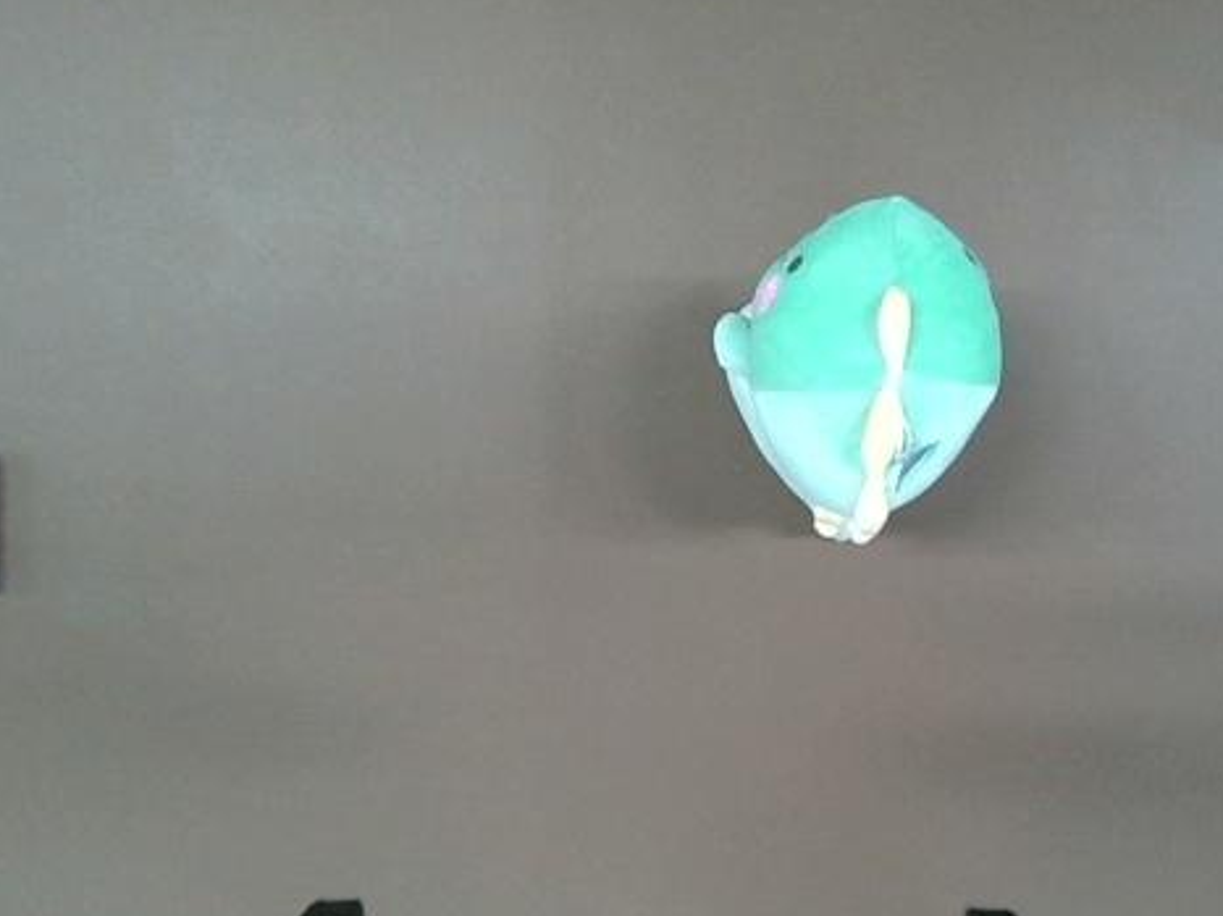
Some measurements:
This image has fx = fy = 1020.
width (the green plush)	11.4 cm.
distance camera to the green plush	38.1 cm.
